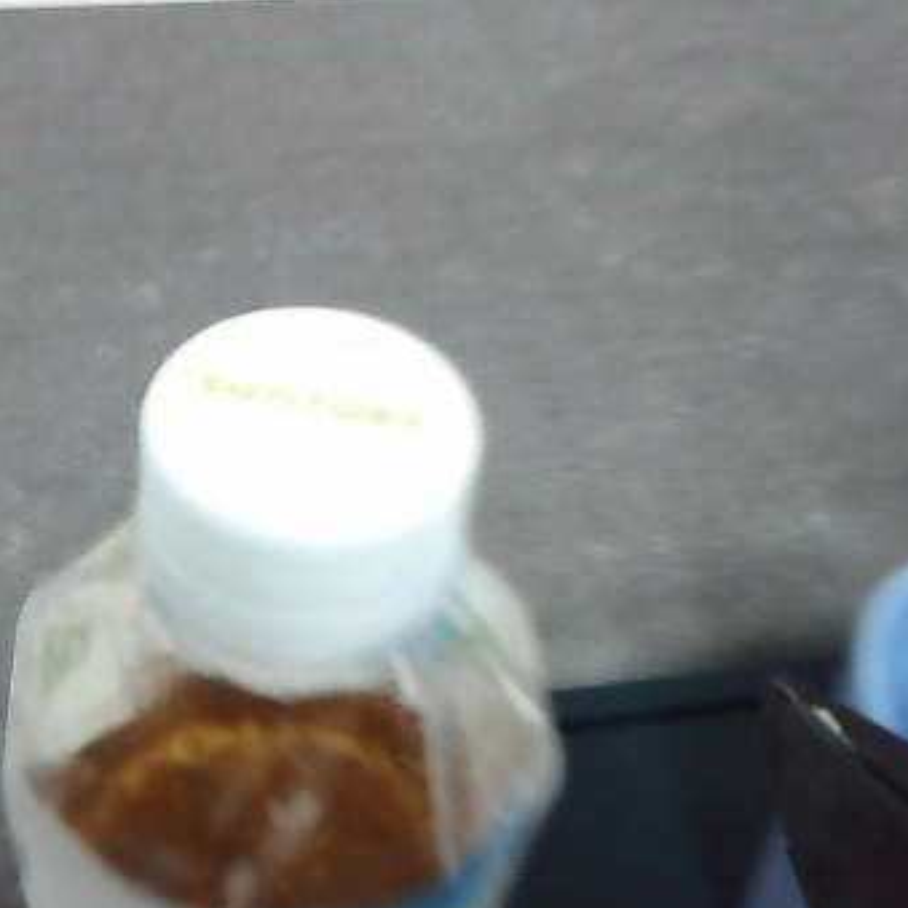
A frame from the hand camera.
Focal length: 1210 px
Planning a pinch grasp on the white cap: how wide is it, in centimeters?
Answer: 2.8 cm
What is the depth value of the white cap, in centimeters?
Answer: 10.2 cm
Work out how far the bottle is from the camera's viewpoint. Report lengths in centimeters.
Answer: 11.6 cm
